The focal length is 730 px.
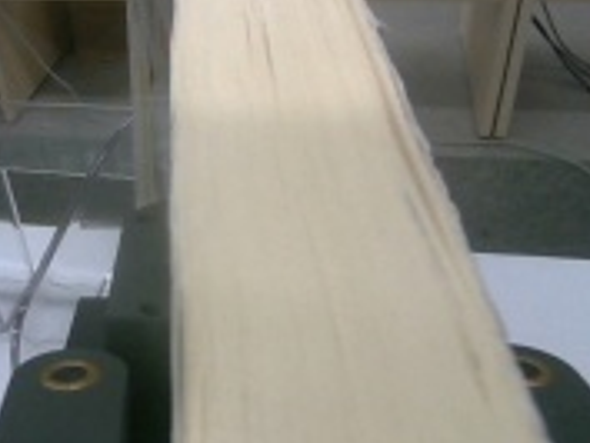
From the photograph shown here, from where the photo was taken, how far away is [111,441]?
6.3cm

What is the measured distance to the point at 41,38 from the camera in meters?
1.79

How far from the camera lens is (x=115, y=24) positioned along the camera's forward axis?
1902 mm

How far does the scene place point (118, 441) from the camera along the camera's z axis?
63 mm

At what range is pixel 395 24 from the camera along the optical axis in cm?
213.5

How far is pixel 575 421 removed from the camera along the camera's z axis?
0.07m

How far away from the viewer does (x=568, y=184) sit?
5.140 ft

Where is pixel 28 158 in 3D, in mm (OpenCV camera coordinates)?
(-134, -32, 349)

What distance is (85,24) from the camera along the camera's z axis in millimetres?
1907

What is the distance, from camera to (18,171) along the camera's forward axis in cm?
35.7
